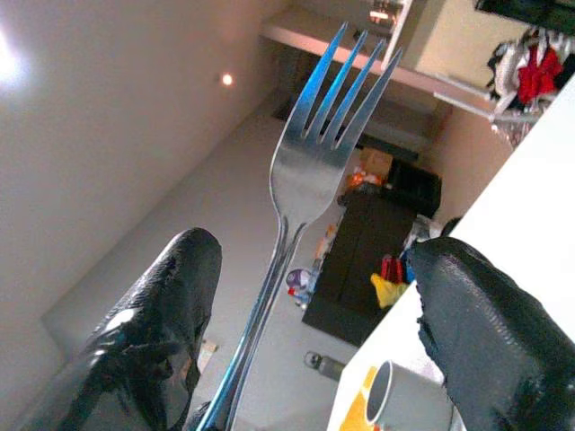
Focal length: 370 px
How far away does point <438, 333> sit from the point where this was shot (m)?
0.085 m
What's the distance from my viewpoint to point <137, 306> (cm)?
6.3 cm
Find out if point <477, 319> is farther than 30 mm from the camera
yes
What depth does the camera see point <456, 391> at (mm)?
76 mm
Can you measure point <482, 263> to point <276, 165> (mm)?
73 mm
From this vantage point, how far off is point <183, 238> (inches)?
3.5 in
